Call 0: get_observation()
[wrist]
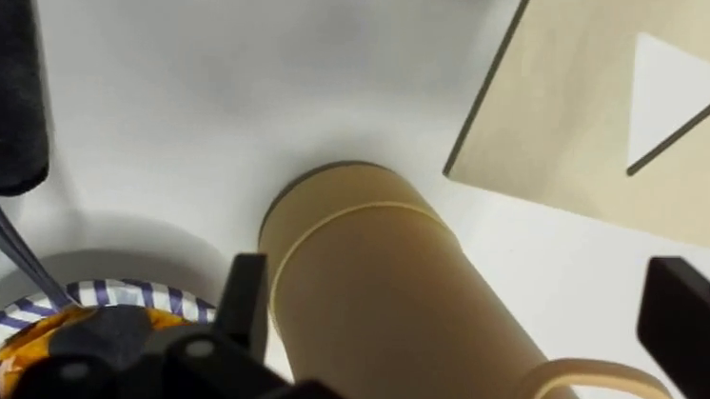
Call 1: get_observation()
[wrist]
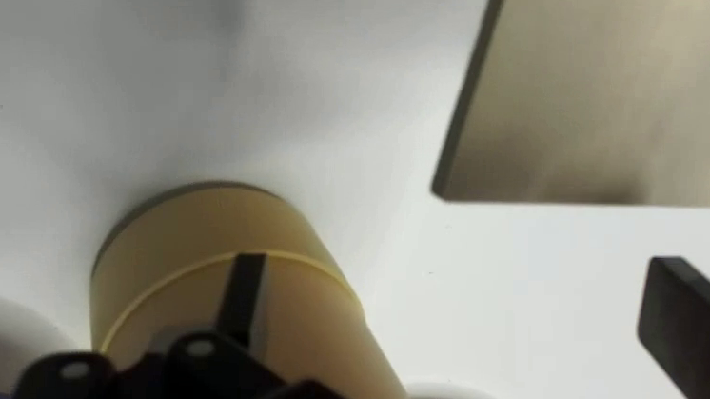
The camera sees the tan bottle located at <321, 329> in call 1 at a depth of 19.9cm.
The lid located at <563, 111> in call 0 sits 21.8cm from the camera.
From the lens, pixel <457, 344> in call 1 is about 35.7cm away.
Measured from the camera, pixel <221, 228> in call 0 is 34.5cm away.
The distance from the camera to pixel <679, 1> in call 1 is 12.5cm.
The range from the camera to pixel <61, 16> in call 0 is 28.0cm.
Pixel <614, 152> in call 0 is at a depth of 23.0cm.
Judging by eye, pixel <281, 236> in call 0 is 32.1cm from the camera.
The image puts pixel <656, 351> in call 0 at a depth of 15.6cm.
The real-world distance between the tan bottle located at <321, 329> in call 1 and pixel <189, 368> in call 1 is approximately 9.3cm.
